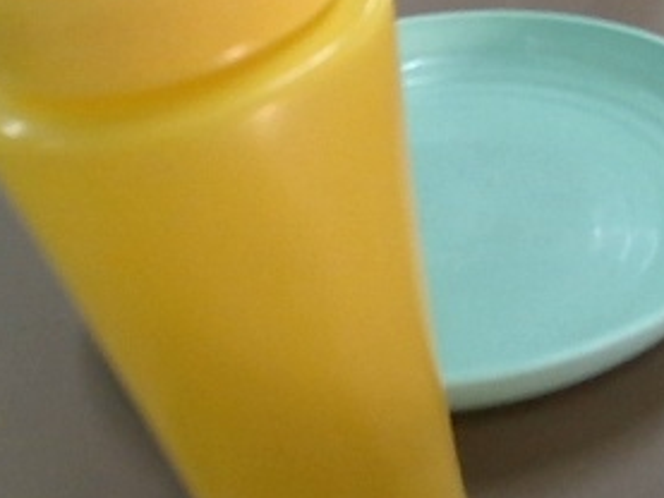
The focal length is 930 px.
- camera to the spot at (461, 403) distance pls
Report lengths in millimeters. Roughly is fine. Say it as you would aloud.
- two hundred millimetres
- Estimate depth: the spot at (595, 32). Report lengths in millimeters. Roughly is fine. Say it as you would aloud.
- three hundred twenty-four millimetres
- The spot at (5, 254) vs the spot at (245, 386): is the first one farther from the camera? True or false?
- true
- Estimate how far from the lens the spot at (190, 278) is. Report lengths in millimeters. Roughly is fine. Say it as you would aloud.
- ninety-six millimetres
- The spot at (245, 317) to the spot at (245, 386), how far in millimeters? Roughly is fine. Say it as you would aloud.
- eleven millimetres
